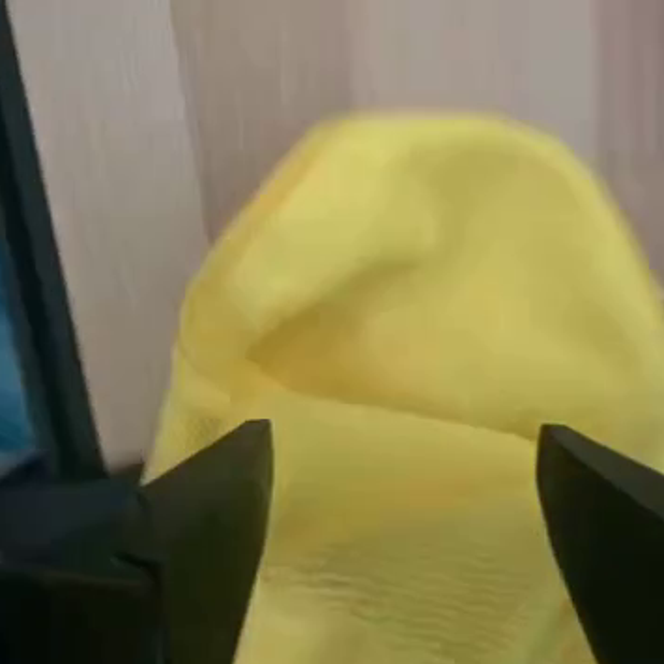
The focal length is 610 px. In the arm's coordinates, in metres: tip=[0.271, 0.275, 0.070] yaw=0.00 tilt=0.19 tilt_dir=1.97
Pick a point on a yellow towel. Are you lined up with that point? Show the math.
Yellow towel: at (427, 317)
Going straight down, the gripper lands at: (409, 366)
Gap right in the image ≈ 0.005 m
Gap up in the image ≈ 0.013 m
Image right, in the arm's axes = (cos(yaw), sin(yaw)) = (cos(0.00), sin(0.00)) = (1.000, 0.000)
Image up, in the arm's axes = (-sin(yaw), cos(yaw)) = (0.000, 1.000)
Move = gap right × image right + gap up × image up = 0.005 × (1.000, 0.000) + 0.013 × (0.000, 1.000) = (0.005, 0.013) m
Goal = tip + move = (0.271, 0.275) + (0.005, 0.013) = (0.276, 0.288) m
Length of the move = √(0.005² + 0.013²) = 0.014 m
Lined up (within 0.02 m)? 0.014 < 0.02, so yes
